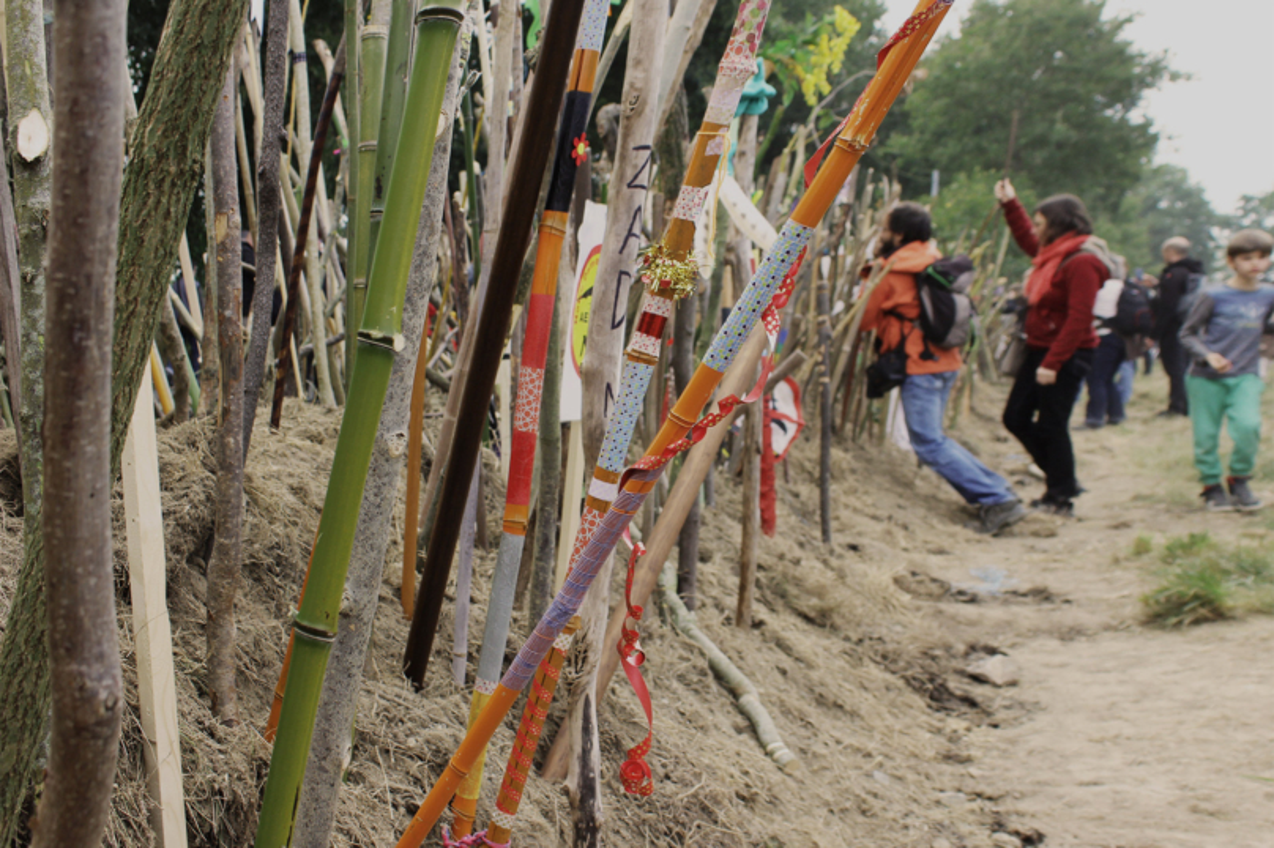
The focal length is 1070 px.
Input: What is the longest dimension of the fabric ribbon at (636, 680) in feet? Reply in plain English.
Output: around 1.3 ft
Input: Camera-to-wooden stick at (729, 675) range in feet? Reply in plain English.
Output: 8.9 ft, roughly.
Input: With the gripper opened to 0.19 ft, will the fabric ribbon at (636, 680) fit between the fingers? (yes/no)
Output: Yes.
